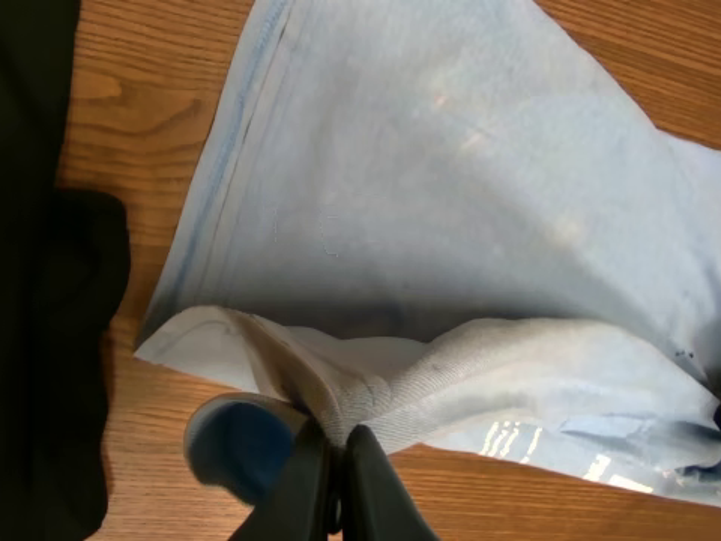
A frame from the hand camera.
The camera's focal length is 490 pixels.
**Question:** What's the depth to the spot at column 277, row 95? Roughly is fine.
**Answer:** It's roughly 26 cm from the lens.

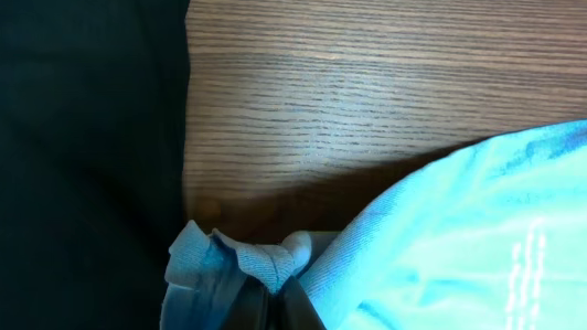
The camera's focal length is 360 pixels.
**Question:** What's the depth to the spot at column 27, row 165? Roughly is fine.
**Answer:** It's roughly 18 cm from the lens.

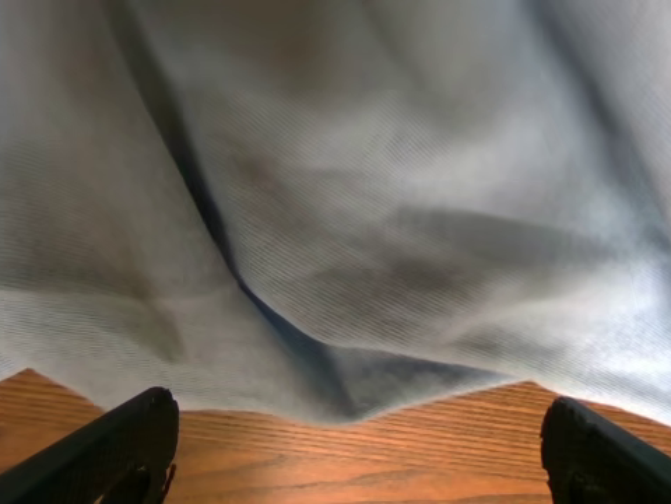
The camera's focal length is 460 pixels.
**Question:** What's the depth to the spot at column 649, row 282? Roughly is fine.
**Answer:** It's roughly 11 cm from the lens.

